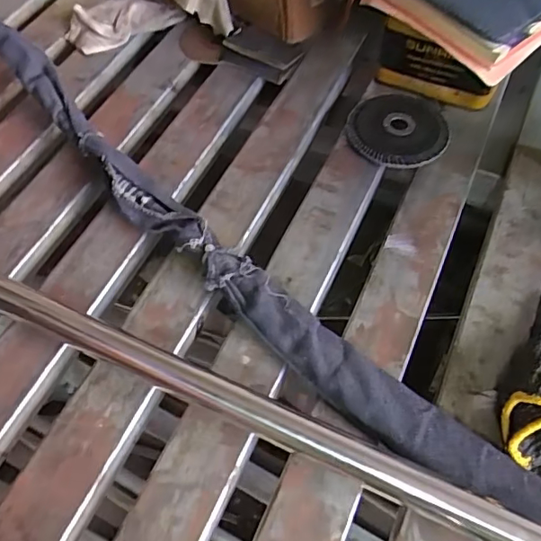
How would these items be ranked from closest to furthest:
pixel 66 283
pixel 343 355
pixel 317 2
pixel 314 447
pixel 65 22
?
pixel 314 447
pixel 343 355
pixel 66 283
pixel 317 2
pixel 65 22

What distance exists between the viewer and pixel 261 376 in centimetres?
37.7

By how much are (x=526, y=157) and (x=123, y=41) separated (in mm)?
415

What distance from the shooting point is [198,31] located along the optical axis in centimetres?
56.7

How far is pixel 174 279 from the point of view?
0.417 metres

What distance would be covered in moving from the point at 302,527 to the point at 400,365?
0.124 meters

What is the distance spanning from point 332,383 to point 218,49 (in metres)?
0.363

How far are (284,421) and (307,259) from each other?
140 millimetres

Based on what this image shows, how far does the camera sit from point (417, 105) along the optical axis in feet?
1.609

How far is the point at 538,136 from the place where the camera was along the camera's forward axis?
0.473 m

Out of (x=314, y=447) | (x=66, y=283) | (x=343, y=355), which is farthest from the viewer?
(x=66, y=283)

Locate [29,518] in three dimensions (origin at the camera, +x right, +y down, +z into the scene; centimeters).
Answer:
(-14.7, 15.1, 33.0)

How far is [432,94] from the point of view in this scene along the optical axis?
0.494m

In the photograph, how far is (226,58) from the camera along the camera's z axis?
541 mm

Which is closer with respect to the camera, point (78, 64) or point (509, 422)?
point (509, 422)

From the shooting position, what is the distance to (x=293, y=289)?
1.356 ft

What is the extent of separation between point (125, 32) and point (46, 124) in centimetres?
14.1

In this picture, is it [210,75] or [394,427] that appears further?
[210,75]

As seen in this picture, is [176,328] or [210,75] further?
[210,75]

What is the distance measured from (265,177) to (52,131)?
21.4cm

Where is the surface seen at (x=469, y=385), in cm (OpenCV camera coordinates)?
(13.5, 7.8, 36.8)

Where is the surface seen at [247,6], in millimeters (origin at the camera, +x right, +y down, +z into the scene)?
(-25, -287, 590)

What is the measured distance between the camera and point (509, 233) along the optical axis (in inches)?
16.90
